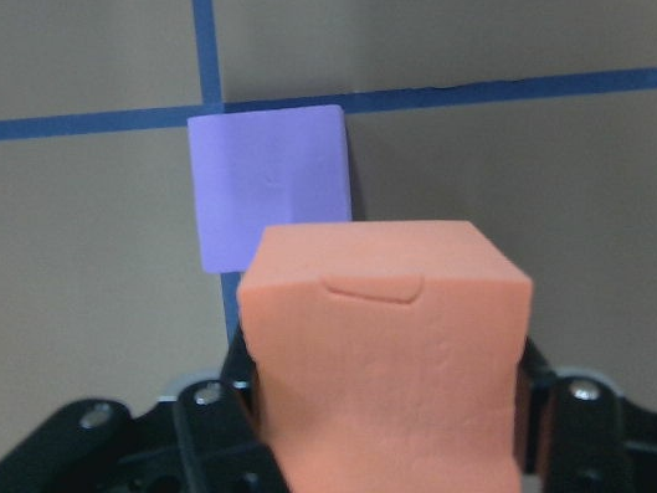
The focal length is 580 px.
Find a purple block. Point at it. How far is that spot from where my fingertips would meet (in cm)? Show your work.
Where the fingertips would meet: pixel (377, 334), depth ≈ 15.9 cm
Purple block: pixel (268, 167), depth ≈ 22.4 cm
Forward = object depth - fingertip depth = 22.4 - 15.9 = 6.5 cm
Right of the fingertips ≈ -3.7 cm
Down from the fingertips ≈ -4.9 cm
Total distance = sqrt(forward^2 + right^2 + down^2) = sqrt(6.5^2 + (-3.7)^2 + (-4.9)^2) = 8.9 cm
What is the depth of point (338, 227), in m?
0.171
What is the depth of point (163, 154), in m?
0.287
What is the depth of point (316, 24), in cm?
27.6
